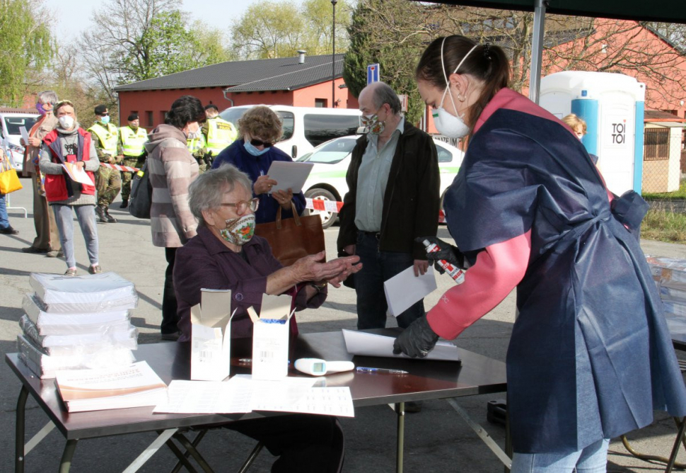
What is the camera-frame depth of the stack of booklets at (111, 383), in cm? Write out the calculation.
Edges: (58, 392), (166, 384)
Physical size parallel to the image plane ≈ 32.4 cm
Size in the image = √((166 - 58)² + (392 - 384)²) = 108 px
Focal length ≈ 720 px
Distance from the camera = focal length × physical size / size in the image = 720 × 32.4 / 108 = 216.0 cm
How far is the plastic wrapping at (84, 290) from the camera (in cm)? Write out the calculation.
Edges: (33, 293), (137, 293)
Physical size parallel to the image plane ≈ 34.6 cm
Size in the image = 137 - 33 = 104 px
Distance from the camera = focal length × physical size / size in the image = 720 × 34.6 / 104 = 239.5 cm
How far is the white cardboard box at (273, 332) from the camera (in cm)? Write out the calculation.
Edges: (270, 294), (270, 380)
Physical size parallel to the image plane ≈ 27.4 cm
Size in the image = 380 - 294 = 86 px
Distance from the camera = focal length × physical size / size in the image = 720 × 27.4 / 86 = 229.4 cm
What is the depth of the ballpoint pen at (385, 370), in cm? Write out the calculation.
Edges: (355, 369), (408, 373)
Physical size parallel to the image plane ≈ 18.9 cm
Size in the image = √((408 - 355)² + (373 - 369)²) = 53 px
Distance from the camera = focal length × physical size / size in the image = 720 × 18.9 / 53 = 256.8 cm
